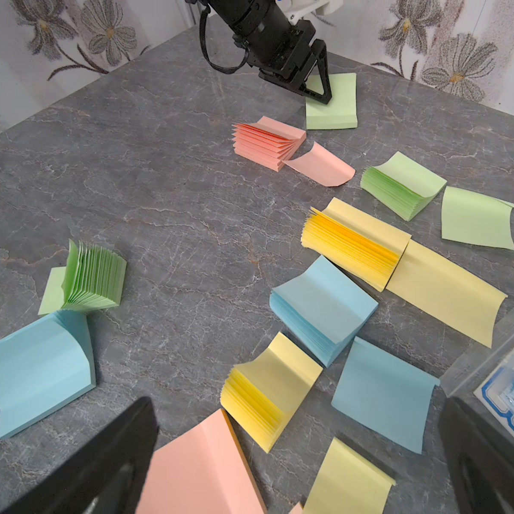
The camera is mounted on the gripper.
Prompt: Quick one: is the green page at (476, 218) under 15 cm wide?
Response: yes

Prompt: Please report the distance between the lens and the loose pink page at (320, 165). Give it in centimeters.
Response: The loose pink page at (320, 165) lies at roughly 41.4 cm from the camera.

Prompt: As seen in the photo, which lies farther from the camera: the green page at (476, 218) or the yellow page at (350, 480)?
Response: Of the two, the green page at (476, 218) and the yellow page at (350, 480), the farther is the green page.

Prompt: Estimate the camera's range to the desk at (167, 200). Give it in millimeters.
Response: The distance from the camera to the desk at (167, 200) is 399 mm.

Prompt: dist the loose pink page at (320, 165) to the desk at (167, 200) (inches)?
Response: The distance from the loose pink page at (320, 165) to the desk at (167, 200) is 8.6 in.

